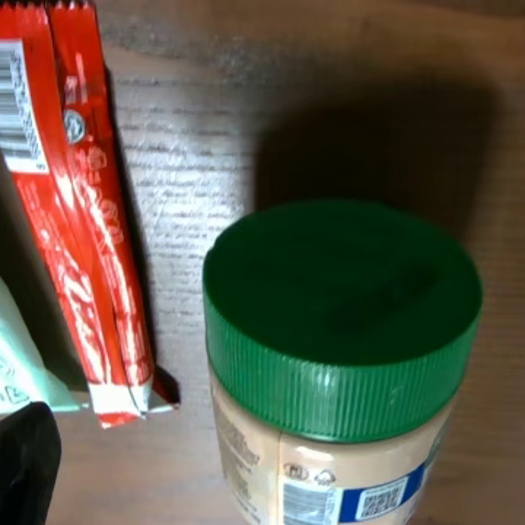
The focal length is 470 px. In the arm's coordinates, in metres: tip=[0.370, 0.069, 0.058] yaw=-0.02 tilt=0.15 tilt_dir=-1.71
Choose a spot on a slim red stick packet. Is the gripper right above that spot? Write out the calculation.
Slim red stick packet: pixel (31, 44)
Where the gripper would land: (284, 414)
Offset right in the image ~ -0.062 m
Offset up in the image ~ 0.063 m
Image right, in the arm's axes = (cos(yaw), sin(yaw)) = (cos(-0.02), sin(-0.02)) = (1.000, -0.020)
Image up, in the arm's axes = (-sin(yaw), cos(yaw)) = (0.020, 1.000)
Move = offset right * image right + offset up * image up = -0.062 * (1.000, -0.020) + 0.063 * (0.020, 1.000) = (-0.061, 0.064) m
New position = tip + move = (0.370, 0.069) + (-0.061, 0.064) = (0.309, 0.133) m
Length of the move = sqrt((-0.061)**2 + 0.064**2) = 0.088 m
Lined up (within 0.02 m)? 0.088 >= 0.02, so no
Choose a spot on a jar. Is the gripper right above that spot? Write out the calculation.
Jar: pixel (344, 293)
Where the gripper would land: (284, 414)
Offset right in the image ~ 0.013 m
Offset up in the image ~ 0.018 m
Image right, in the arm's axes = (cos(yaw), sin(yaw)) = (cos(-0.02), sin(-0.02)) = (1.000, -0.020)
Image up, in the arm's axes = (-sin(yaw), cos(yaw)) = (0.020, 1.000)
Move = offset right * image right + offset up * image up = 0.013 * (1.000, -0.020) + 0.018 * (0.020, 1.000) = (0.013, 0.018) m
New position = tip + move = (0.370, 0.069) + (0.013, 0.018) = (0.383, 0.087) m
Length of the move = sqrt(0.013**2 + 0.018**2) = 0.022 m
Lined up (within 0.02 m)? 0.022 >= 0.02, so no
